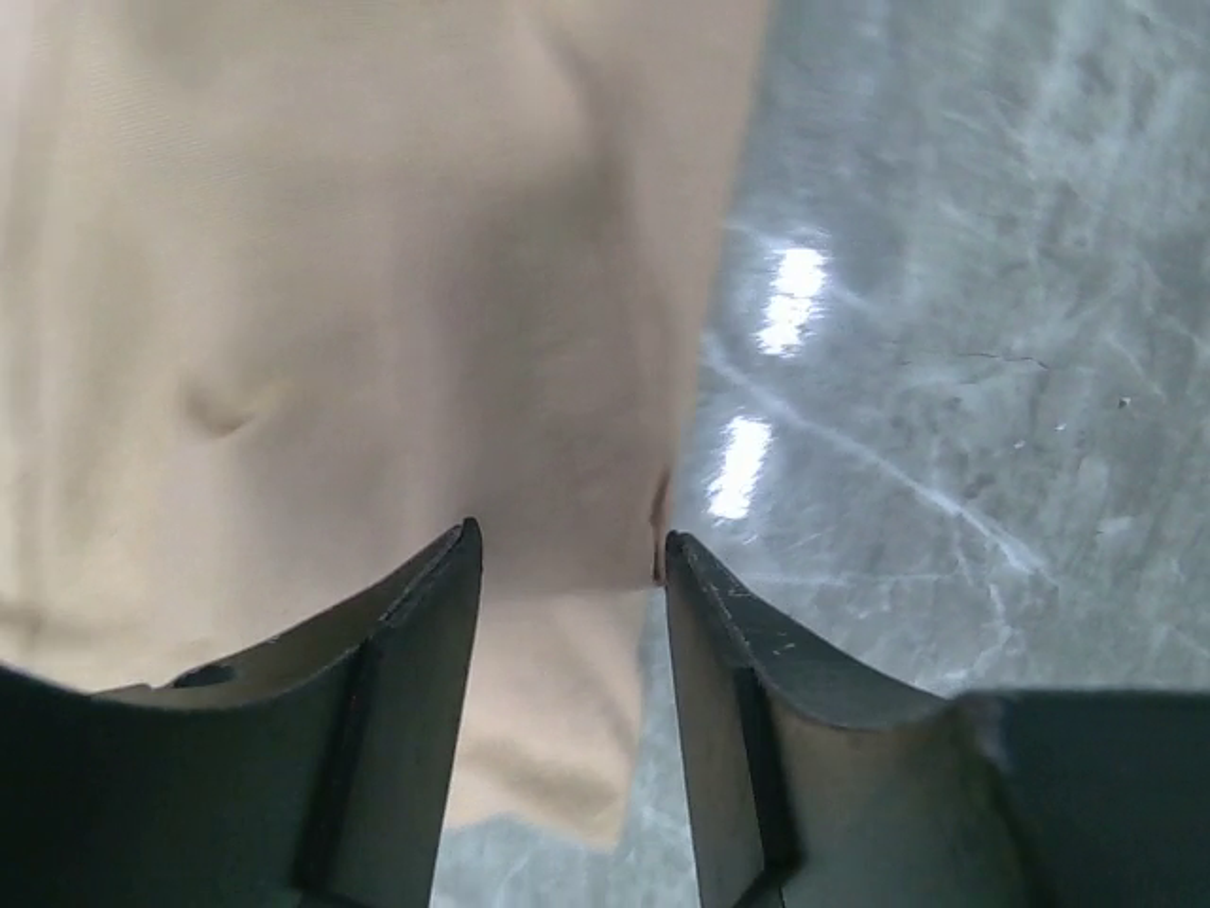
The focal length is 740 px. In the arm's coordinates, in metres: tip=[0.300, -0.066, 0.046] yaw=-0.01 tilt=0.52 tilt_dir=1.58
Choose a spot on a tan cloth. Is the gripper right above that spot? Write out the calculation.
Tan cloth: pixel (360, 265)
Where the gripper would land: (581, 479)
Error right in the picture ≈ -0.050 m
Error up in the picture ≈ 0.051 m
Picture right, in the arm's axes = (cos(yaw), sin(yaw)) = (cos(-0.01), sin(-0.01)) = (1.000, -0.010)
Picture up, in the arm's axes = (-sin(yaw), cos(yaw)) = (0.010, 1.000)
Move = error right × picture right + error up × picture up = -0.050 × (1.000, -0.010) + 0.051 × (0.010, 1.000) = (-0.049, 0.051) m
New position = tip + move = (0.300, -0.066) + (-0.049, 0.051) = (0.251, -0.015) m
Length of the move = √((-0.049)² + 0.051²) = 0.071 m
Lined up (within 0.02 m)? 0.071 ≥ 0.02, so no
